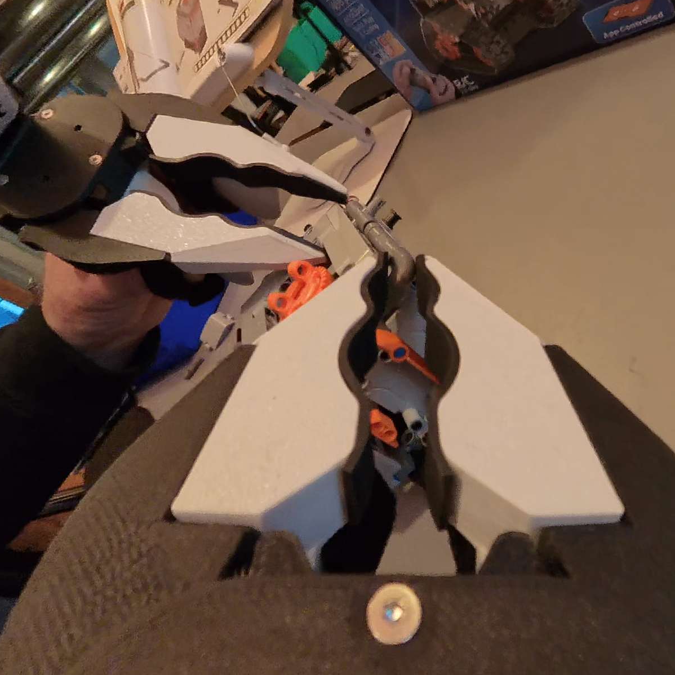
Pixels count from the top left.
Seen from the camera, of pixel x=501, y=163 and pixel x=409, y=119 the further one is pixel x=409, y=119.
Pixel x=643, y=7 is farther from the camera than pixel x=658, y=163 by 3.8 cm.
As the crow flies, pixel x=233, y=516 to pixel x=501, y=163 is 32.0 cm.
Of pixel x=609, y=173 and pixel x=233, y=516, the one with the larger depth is pixel x=609, y=173.
